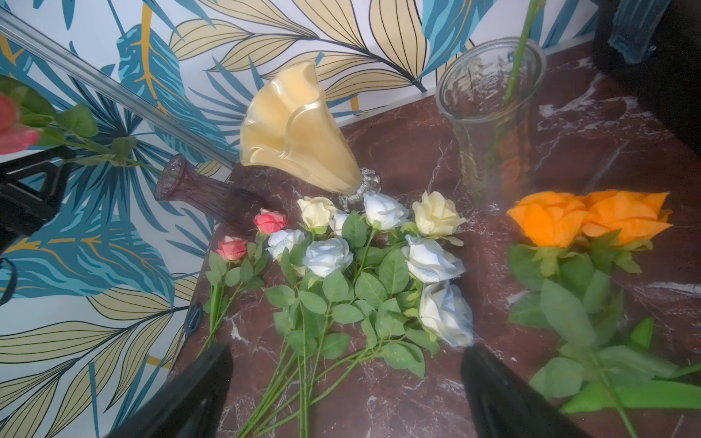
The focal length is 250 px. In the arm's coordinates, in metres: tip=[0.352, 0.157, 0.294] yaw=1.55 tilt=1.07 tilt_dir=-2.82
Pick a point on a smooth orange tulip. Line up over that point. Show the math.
Smooth orange tulip: at (548, 215)
Where the gripper would land: (464, 361)
Gap right in the image ≈ 0.121 m
Gap up in the image ≈ 0.129 m
Image right, in the arm's axes = (cos(yaw), sin(yaw)) = (cos(1.55), sin(1.55)) = (0.021, 1.000)
Image up, in the arm's axes = (-sin(yaw), cos(yaw)) = (-1.000, 0.021)
Move = gap right · image right + gap up · image up = 0.121 · (0.021, 1.000) + 0.129 · (-1.000, 0.021) = (-0.126, 0.124) m
New position = tip + move = (0.352, 0.157) + (-0.126, 0.124) = (0.226, 0.281) m
Length of the move = √((-0.126)² + 0.124²) = 0.177 m
Already lined up (within 0.02 m)? 0.177 ≥ 0.02, so no
